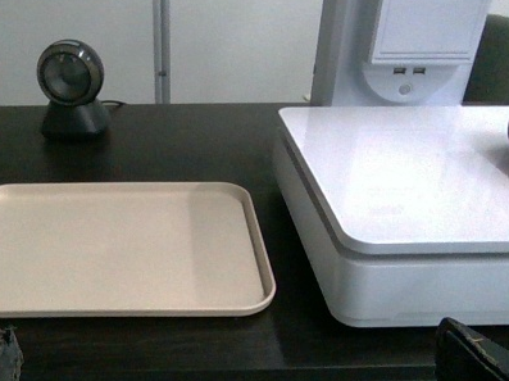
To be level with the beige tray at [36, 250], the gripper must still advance 34 centimeters.
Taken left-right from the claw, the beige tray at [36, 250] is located 14 centimeters to the left.
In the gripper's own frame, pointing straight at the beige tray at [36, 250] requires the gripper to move down.
